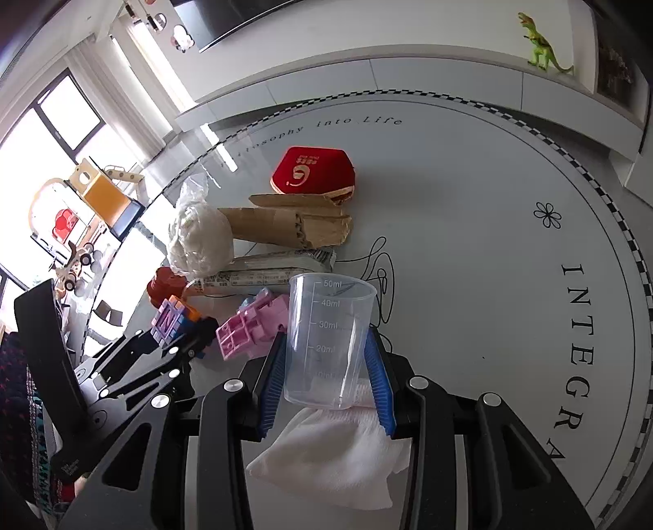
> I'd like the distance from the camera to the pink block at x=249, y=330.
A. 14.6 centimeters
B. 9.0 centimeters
A
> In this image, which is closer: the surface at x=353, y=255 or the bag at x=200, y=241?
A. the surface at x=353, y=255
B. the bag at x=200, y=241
B
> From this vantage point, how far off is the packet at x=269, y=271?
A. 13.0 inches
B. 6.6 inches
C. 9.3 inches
B
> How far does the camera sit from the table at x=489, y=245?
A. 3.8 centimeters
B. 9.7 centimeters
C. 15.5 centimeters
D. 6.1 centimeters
C
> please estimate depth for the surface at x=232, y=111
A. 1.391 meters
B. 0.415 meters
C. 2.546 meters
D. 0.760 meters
A
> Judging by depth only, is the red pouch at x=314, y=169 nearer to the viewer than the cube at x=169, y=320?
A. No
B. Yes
A
